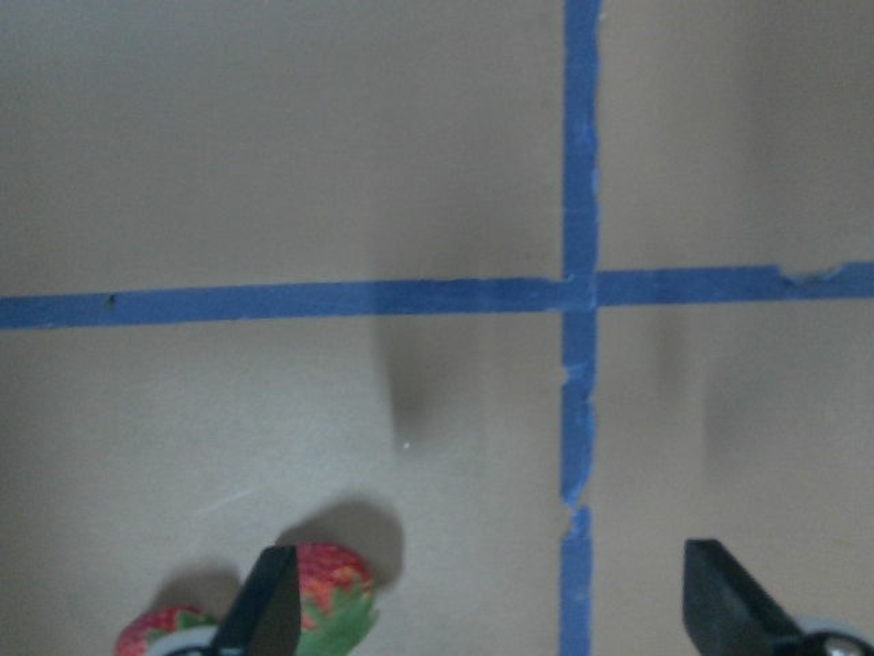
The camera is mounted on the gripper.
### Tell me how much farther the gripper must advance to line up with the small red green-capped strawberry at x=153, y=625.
about 17 mm

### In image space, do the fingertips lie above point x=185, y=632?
yes

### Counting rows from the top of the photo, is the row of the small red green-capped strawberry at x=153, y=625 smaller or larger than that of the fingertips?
larger

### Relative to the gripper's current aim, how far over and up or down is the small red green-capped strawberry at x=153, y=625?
left 94 mm, down 29 mm

